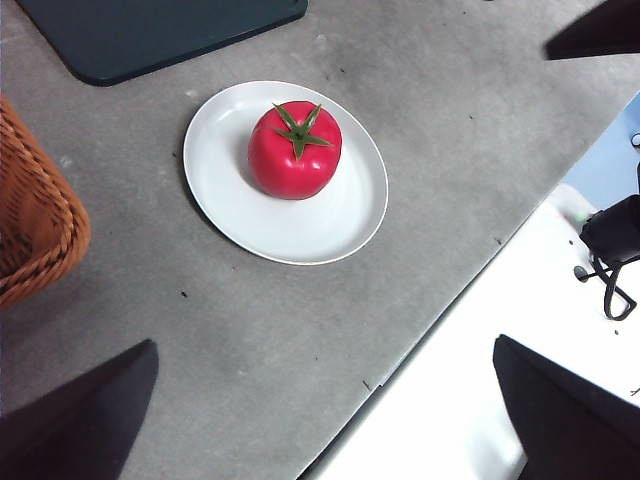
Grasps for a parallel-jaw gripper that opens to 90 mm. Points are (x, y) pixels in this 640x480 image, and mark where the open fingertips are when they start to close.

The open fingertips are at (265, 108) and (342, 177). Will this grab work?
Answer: Yes

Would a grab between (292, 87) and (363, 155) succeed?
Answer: No

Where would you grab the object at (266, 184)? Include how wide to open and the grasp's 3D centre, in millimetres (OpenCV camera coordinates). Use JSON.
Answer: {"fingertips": [[247, 121], [342, 174]], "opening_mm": 90, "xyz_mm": [-27, -77, 381]}

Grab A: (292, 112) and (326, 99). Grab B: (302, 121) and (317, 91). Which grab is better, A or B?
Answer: B

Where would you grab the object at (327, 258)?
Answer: [[312, 128], [320, 89]]

